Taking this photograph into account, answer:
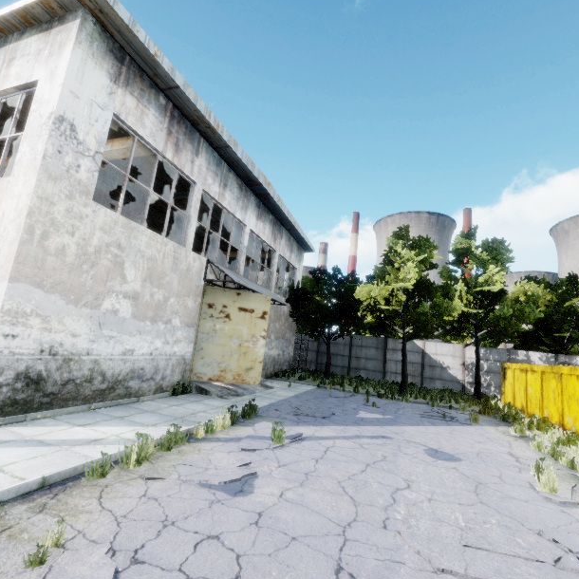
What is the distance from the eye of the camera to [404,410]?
13.2 m

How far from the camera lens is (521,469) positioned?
701 cm

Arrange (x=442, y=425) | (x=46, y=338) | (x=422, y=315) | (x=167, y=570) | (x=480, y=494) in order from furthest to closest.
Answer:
(x=422, y=315) > (x=442, y=425) > (x=46, y=338) > (x=480, y=494) > (x=167, y=570)

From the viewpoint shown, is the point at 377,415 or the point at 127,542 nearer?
the point at 127,542

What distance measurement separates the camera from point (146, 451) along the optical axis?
17.1ft

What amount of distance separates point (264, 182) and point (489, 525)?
1514 cm

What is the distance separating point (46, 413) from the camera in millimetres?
6967

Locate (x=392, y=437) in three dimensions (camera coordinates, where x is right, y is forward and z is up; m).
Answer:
(2.95, 8.60, -4.23)

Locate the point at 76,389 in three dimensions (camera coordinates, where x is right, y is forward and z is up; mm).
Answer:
(-5491, 7895, -2585)

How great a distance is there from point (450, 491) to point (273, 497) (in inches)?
130

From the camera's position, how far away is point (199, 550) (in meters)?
3.23

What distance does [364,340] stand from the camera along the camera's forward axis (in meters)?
25.9

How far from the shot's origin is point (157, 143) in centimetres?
1004

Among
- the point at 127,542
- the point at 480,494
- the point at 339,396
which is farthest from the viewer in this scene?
the point at 339,396

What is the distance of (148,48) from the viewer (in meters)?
8.68

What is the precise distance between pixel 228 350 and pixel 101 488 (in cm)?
831

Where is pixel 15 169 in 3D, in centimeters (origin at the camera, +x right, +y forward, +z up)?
(-640, 725, 281)

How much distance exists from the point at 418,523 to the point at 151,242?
9818mm

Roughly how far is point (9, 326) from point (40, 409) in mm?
2099

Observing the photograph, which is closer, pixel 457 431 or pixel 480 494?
pixel 480 494

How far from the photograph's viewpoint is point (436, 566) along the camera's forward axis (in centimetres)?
331

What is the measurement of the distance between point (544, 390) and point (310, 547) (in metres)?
14.8

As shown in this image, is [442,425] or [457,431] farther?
[442,425]
